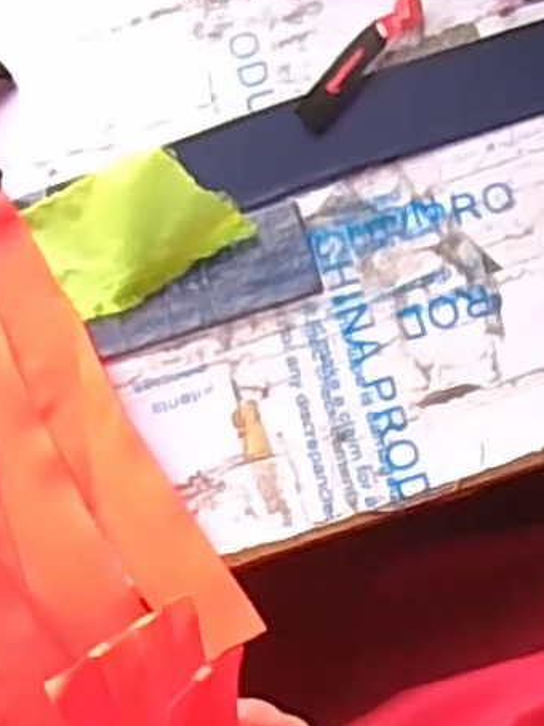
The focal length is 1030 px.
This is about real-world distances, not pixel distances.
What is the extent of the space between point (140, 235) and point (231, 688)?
7.04 inches

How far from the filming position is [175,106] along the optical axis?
431 mm

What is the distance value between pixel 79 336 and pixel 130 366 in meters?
0.023

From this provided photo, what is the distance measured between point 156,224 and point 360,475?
12.2cm

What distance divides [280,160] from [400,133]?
4.9 centimetres

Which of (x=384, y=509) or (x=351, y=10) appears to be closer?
(x=384, y=509)

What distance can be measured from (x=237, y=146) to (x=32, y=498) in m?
0.159

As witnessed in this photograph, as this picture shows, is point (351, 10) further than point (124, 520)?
Yes

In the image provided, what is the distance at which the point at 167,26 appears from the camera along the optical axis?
0.439 metres

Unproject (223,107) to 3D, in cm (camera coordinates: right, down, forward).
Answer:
(-1.9, -10.3, 42.9)

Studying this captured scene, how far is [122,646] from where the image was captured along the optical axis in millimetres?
275

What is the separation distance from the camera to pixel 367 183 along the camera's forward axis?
0.415 metres

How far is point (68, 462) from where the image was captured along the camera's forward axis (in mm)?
395

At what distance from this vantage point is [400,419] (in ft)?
1.287

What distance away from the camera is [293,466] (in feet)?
1.288

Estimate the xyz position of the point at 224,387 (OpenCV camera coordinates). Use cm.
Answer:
(-1.8, 1.0, 40.2)

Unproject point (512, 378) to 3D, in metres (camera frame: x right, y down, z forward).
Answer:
(0.093, 0.006, 0.391)

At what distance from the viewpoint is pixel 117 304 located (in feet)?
1.342

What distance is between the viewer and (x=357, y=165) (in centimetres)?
41.7

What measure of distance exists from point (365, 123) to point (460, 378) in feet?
0.364

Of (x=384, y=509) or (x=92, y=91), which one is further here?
(x=92, y=91)
